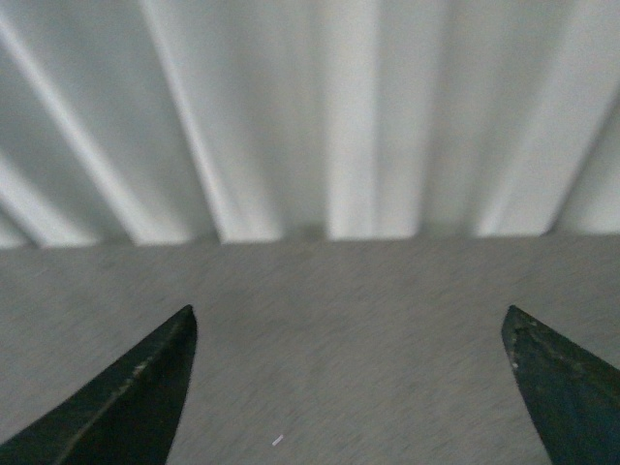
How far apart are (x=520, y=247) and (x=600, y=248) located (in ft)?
0.319

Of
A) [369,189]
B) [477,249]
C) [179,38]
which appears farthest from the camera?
[477,249]

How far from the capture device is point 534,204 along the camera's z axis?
0.454 meters

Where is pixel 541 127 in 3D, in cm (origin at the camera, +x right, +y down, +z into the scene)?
(22.6, -10.8, 37.4)

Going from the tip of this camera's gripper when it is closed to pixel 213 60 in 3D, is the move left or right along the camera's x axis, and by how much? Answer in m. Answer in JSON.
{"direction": "left", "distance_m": 0.095}

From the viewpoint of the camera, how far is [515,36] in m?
0.337

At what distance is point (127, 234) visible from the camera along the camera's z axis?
0.594 meters

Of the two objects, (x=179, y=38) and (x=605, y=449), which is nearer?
(x=605, y=449)

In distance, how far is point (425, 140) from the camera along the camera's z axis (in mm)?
406

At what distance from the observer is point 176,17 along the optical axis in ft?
1.014

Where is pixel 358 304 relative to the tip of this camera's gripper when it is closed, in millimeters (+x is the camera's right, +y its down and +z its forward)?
(51, 60, 371)

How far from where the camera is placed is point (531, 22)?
32.6 centimetres

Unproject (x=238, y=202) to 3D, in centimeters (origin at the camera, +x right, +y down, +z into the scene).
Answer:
(-8.7, -4.3, 47.6)

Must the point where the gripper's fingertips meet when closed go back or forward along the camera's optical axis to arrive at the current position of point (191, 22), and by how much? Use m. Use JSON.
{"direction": "forward", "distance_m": 0.214}

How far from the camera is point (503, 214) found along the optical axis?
468mm

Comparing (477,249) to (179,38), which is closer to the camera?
(179,38)

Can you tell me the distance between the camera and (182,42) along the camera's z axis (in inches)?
12.75

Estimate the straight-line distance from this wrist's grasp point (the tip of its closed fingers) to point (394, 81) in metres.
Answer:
0.309

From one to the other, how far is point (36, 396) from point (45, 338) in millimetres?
81

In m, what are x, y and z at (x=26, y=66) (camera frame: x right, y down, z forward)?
(-0.258, -0.157, 0.349)

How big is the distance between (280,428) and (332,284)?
186 millimetres

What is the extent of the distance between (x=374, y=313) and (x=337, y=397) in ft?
0.364

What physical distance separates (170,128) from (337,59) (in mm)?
213

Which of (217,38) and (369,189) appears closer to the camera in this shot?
(217,38)

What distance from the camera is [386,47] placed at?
327mm

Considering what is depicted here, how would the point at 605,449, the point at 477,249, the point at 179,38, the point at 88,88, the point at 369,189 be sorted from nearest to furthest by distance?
the point at 605,449, the point at 179,38, the point at 88,88, the point at 369,189, the point at 477,249

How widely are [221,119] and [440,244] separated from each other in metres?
0.328
